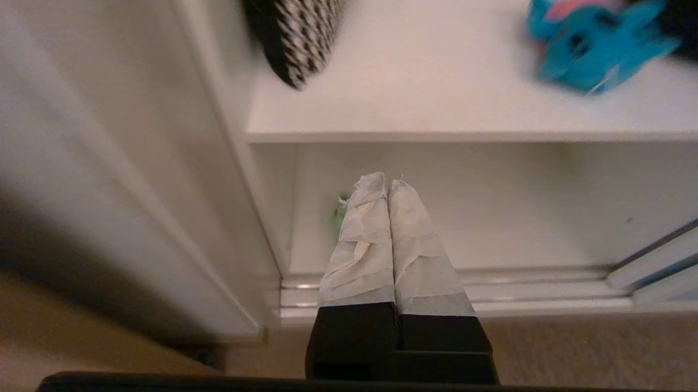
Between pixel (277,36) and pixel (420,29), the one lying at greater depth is pixel (420,29).
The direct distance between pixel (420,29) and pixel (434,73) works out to ten centimetres.
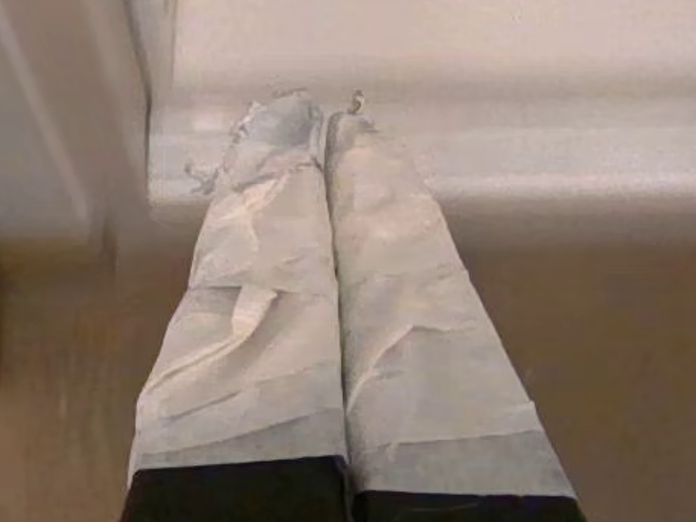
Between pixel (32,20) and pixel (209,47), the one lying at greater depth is pixel (209,47).
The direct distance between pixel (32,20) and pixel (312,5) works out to thirty-two centimetres.
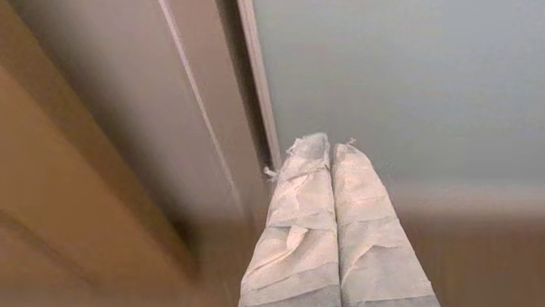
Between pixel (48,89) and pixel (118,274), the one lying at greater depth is pixel (118,274).
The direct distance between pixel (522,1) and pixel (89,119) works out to thirty-nine centimetres.
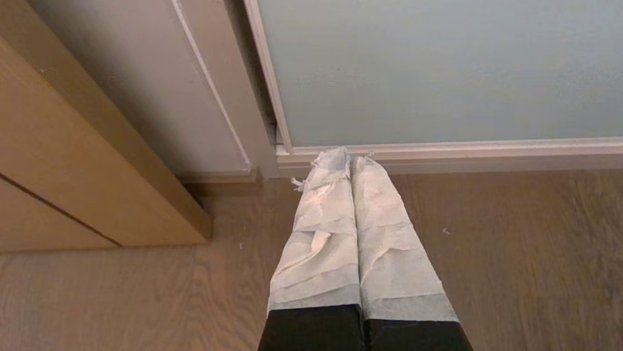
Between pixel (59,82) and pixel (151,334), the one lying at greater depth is pixel (151,334).
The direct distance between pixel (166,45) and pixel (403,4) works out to twenty-four centimetres.
